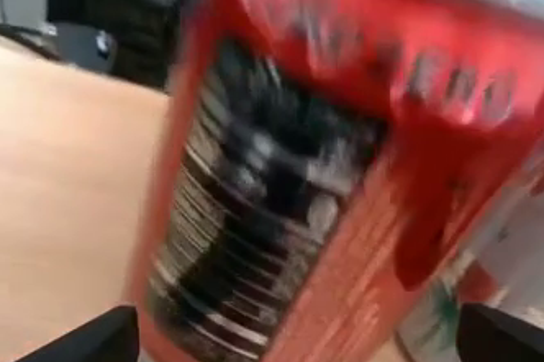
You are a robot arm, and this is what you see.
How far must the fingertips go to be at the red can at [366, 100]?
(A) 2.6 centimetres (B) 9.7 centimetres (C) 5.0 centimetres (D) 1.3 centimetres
C
